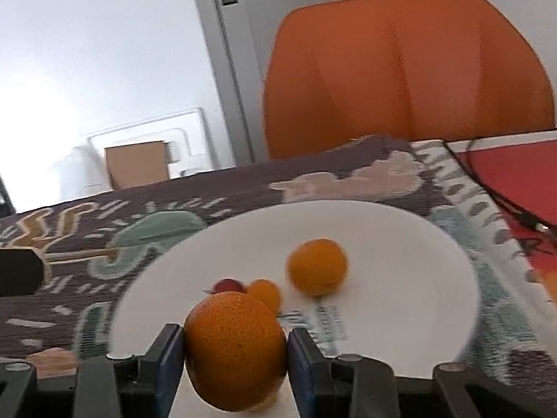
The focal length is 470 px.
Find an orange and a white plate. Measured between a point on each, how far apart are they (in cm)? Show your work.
Orange: pixel (234, 340), depth ≈ 12.0 cm
White plate: pixel (406, 306), depth ≈ 25.5 cm
Difference in the image plane ≈ 9.9 cm
Depth difference = 25.5 - 12.0 = 13.5 cm
Distance = √(difference in the image plane² + depth difference²) = √(9.9² + 13.5²) = 16.7 cm
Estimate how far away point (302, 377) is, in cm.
10.1
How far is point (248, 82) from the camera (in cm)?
166.3
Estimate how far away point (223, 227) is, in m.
0.342
